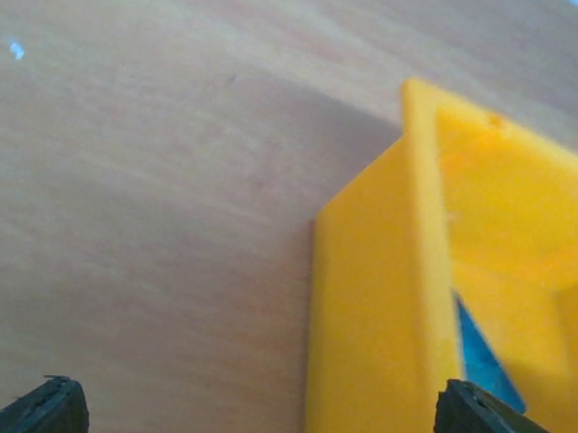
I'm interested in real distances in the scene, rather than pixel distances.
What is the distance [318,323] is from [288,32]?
163 mm

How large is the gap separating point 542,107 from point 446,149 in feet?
0.740

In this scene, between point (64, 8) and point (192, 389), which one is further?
point (64, 8)

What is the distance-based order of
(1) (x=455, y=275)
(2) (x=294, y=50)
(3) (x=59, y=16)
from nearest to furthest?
(3) (x=59, y=16) < (1) (x=455, y=275) < (2) (x=294, y=50)

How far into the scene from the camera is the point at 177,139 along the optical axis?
0.204 meters

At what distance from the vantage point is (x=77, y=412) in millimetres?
89

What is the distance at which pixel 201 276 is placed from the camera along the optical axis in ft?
0.592

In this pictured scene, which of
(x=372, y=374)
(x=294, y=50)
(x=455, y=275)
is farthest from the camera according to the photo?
(x=294, y=50)

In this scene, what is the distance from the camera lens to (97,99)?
195 millimetres

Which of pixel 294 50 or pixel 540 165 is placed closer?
pixel 540 165

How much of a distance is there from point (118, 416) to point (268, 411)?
51mm

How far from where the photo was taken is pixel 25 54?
0.622ft

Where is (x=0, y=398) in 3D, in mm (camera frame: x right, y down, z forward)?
(-83, 53, 134)

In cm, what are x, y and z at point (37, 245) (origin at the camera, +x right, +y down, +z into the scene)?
(-8.4, 1.0, 15.8)

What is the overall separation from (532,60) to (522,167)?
0.802ft

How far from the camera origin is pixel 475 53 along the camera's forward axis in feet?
1.144

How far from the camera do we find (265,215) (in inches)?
8.12

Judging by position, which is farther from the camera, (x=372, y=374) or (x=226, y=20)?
(x=226, y=20)

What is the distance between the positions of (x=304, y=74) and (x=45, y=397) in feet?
0.699

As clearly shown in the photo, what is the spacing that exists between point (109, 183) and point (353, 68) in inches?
6.26

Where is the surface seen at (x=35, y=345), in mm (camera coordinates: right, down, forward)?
(-78, 40, 145)

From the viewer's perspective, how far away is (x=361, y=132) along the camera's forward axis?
25.8 centimetres

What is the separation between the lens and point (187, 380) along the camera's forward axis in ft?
0.527
